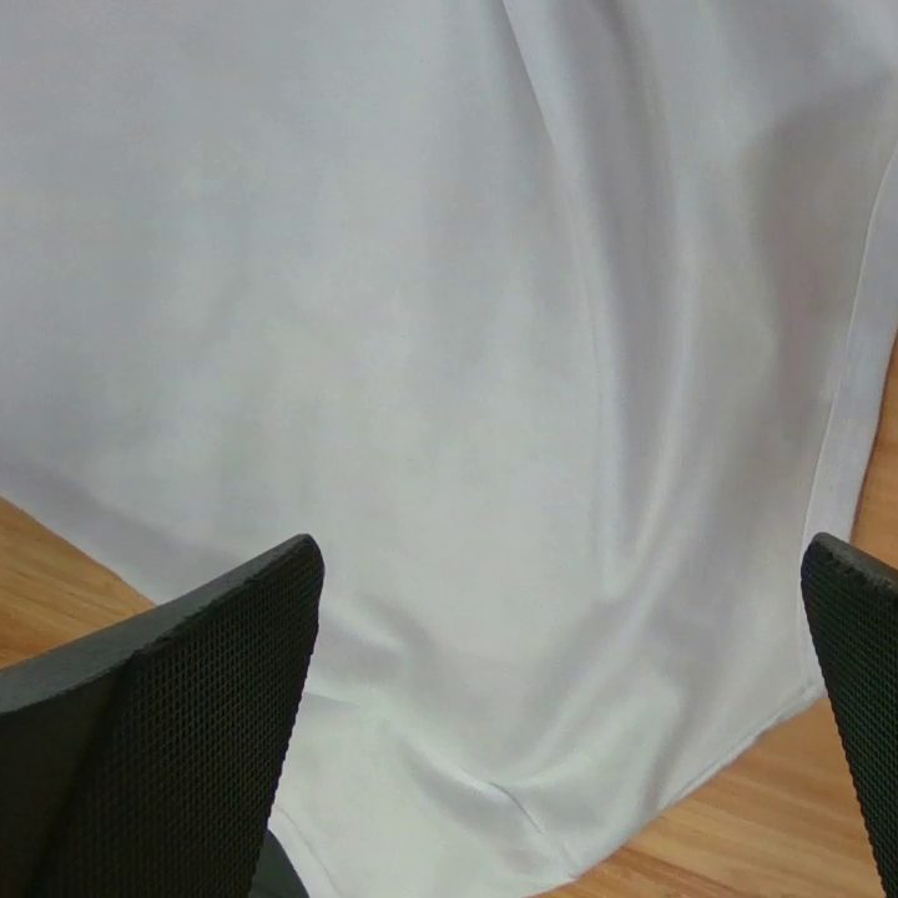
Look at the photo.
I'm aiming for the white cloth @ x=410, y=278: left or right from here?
left
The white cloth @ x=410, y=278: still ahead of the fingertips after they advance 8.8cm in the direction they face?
yes
